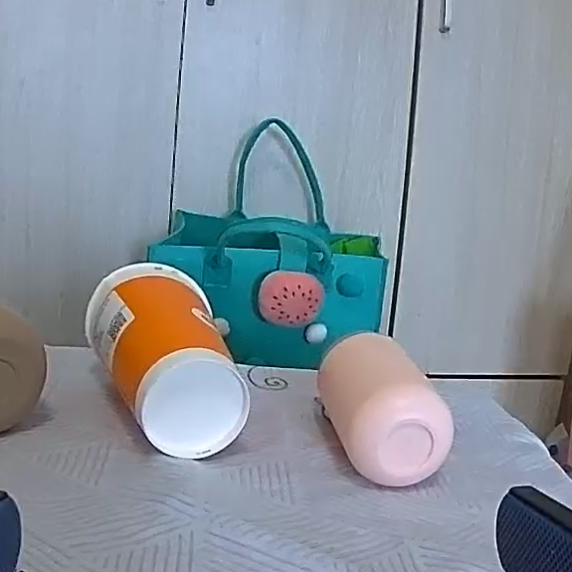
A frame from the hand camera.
Shove the grey wardrobe at <276, 32> toward the orange cup at <168, 360>: does it go right or left in this picture? left
Which way should the orange cup at <168, 360> slide to reach the farther side edge of the photo, left or right? right
If the photo were cut along a vertical line running between the grey wardrobe at <276, 32> and the pink cup at <384, 409>, which piece would hold the pink cup at <384, 409>, the right or left one? right
Suppose a sound pulse were emitted from the camera. Which would it hit sooner, the pink cup at <384, 409> or the grey wardrobe at <276, 32>? the pink cup
Does the grey wardrobe at <276, 32> miss out on being the more distant of it and the pink cup at <384, 409> from the lens? no
